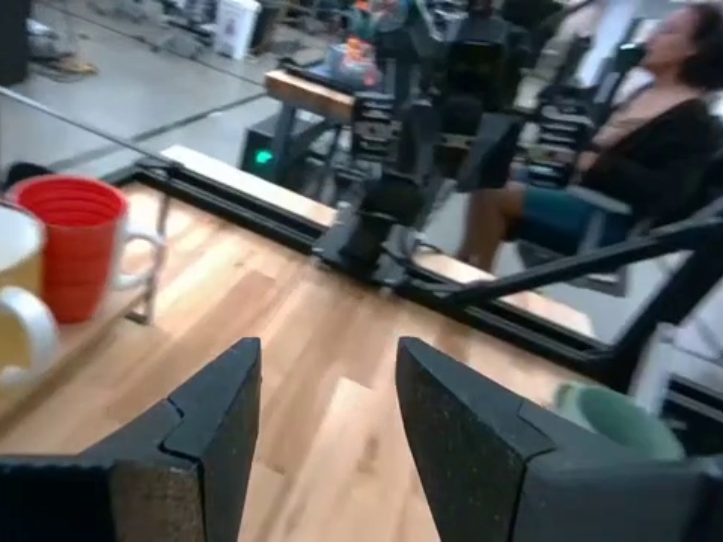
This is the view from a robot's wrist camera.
Relative to the gripper, the red mug is on the left.
The red mug lies ahead of the gripper tips, along the gripper axis, by thirty-one centimetres.
Ignoring sideways offset, the white handle seen at (18, 301) is ahead of the fingertips along the gripper's pointing direction by sixteen centimetres.
In this image, the white handle seen at (18, 301) sits on the gripper's left.
